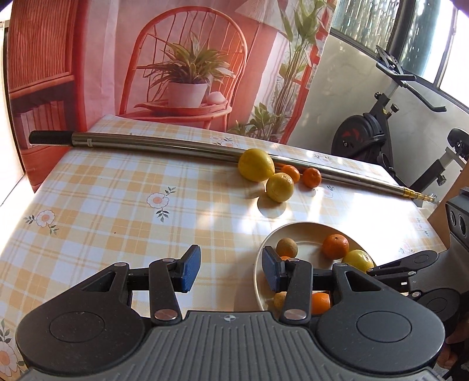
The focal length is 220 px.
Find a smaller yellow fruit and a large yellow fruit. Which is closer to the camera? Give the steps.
Smaller yellow fruit: pixel (287, 248), depth ≈ 24.6 cm
Large yellow fruit: pixel (256, 167), depth ≈ 35.2 cm
Comparison: 24.6 < 35.2
Closer: smaller yellow fruit
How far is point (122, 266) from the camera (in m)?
0.088
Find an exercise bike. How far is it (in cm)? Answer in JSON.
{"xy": [362, 138], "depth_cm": 118.2}
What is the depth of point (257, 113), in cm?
90.1
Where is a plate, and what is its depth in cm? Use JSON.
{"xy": [310, 236], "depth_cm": 29.2}
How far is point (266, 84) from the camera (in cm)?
81.1
